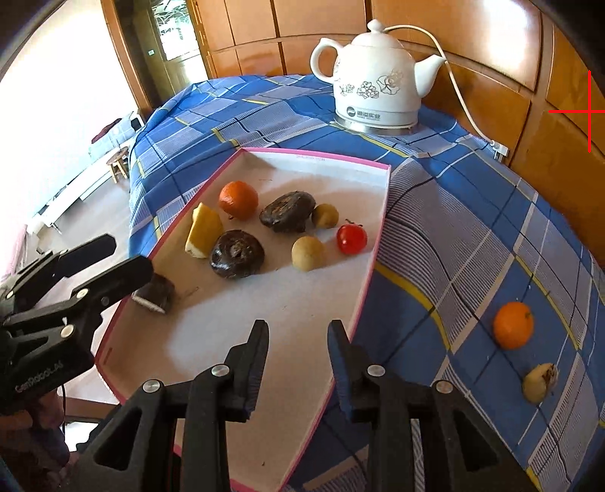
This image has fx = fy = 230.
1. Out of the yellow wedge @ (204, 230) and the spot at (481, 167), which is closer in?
The yellow wedge @ (204, 230).
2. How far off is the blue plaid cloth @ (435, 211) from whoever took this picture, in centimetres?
20.9 centimeters.
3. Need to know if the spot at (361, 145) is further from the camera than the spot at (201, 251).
Yes.
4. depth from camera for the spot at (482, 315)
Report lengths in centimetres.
15.4 centimeters.
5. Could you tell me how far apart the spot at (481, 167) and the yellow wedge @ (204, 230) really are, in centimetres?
39.0 centimeters.
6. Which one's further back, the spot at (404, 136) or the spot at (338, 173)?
The spot at (404, 136).
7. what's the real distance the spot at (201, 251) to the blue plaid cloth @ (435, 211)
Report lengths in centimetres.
23.4 centimeters.
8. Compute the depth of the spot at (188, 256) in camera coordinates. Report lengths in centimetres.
21.7 centimeters.
